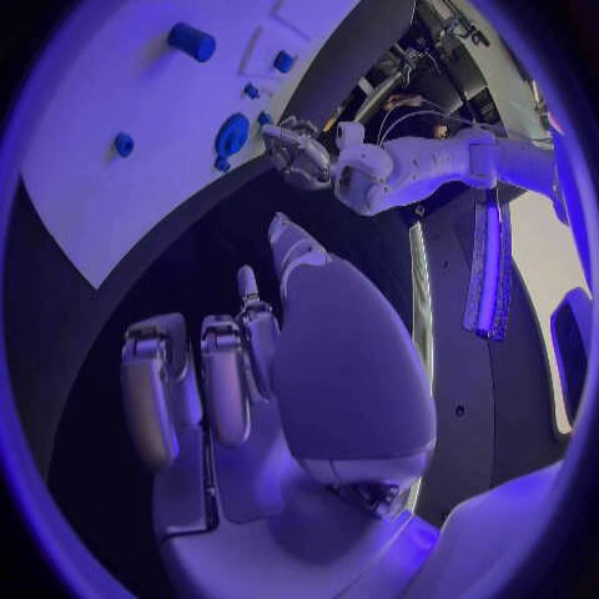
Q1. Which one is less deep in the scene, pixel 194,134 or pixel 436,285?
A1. Pixel 194,134.

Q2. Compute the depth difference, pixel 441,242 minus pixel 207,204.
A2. 59.4 inches.

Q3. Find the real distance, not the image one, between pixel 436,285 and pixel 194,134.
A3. 92.3 inches.

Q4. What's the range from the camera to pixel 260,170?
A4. 17.0 inches.

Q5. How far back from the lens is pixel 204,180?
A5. 8.9 inches.

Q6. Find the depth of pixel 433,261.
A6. 71.1 inches.

